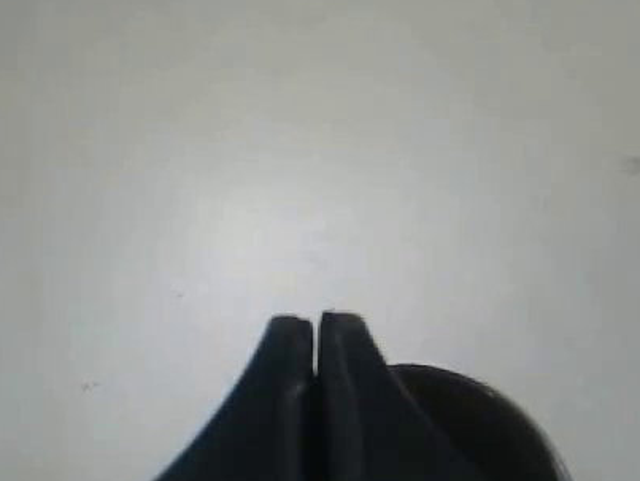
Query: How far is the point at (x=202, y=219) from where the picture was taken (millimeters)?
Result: approx. 311 millimeters
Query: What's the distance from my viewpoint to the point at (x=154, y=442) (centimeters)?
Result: approx. 26.3 centimeters
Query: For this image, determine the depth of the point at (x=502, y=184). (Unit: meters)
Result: approx. 0.288 meters
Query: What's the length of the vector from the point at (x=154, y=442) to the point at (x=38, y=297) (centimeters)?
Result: approx. 8.3 centimeters
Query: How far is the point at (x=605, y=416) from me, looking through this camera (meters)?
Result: approx. 0.235 meters
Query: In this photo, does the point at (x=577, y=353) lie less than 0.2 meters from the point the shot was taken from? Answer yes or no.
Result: no
